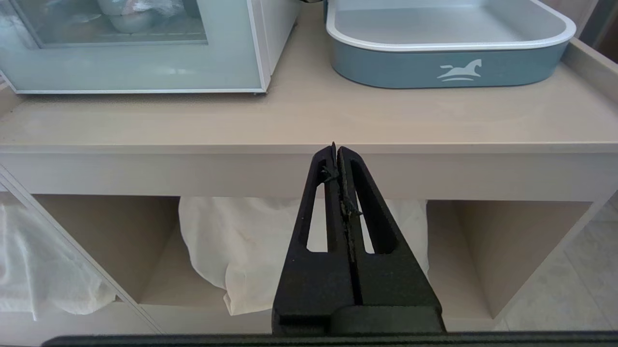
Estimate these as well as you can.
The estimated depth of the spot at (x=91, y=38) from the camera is 396 millimetres.
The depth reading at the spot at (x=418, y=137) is 358 millimetres.
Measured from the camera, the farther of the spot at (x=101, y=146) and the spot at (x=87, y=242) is the spot at (x=87, y=242).
